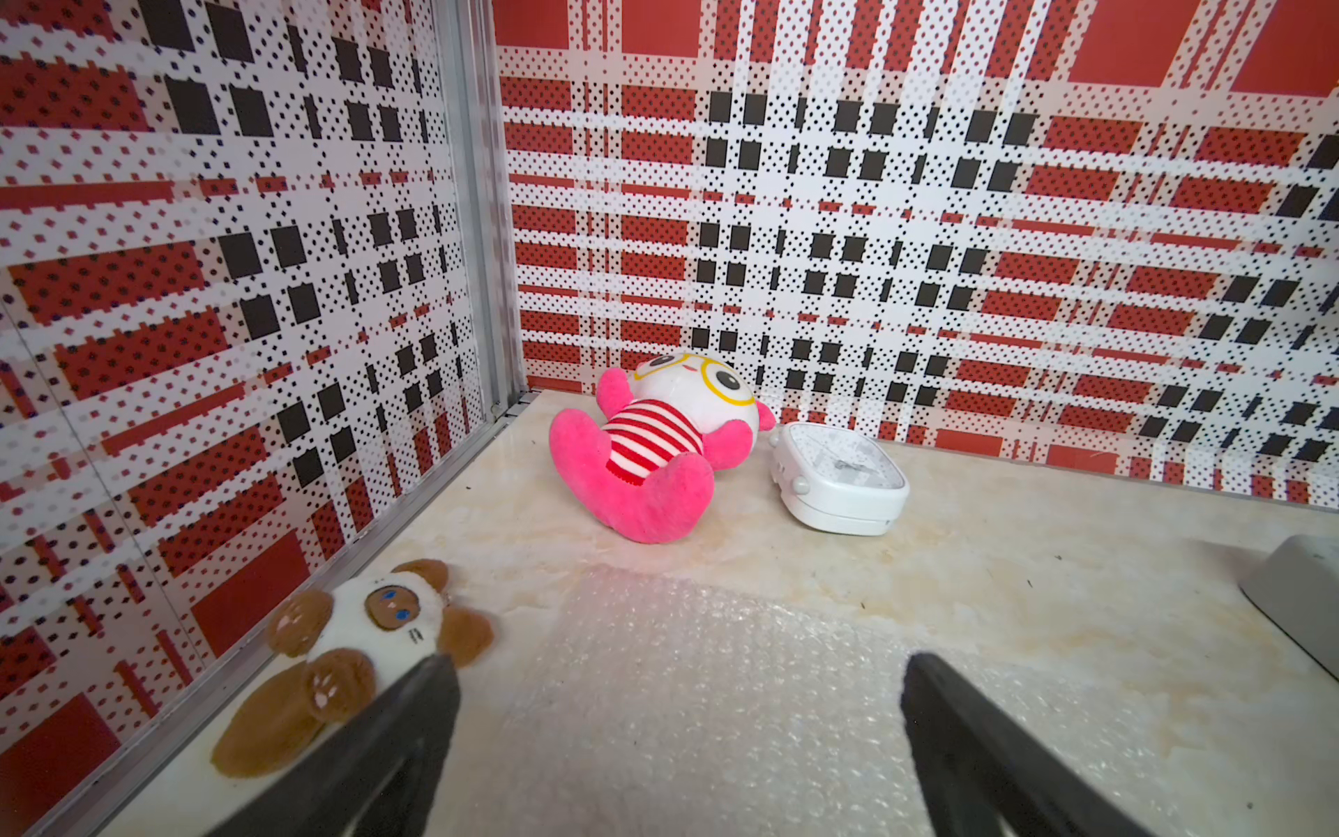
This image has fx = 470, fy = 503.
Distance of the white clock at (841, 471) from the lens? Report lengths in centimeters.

35 cm

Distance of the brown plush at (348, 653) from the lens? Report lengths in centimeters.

21 cm

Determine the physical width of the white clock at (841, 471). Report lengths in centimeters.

10 cm

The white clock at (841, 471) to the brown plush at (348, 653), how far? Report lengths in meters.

0.31 m

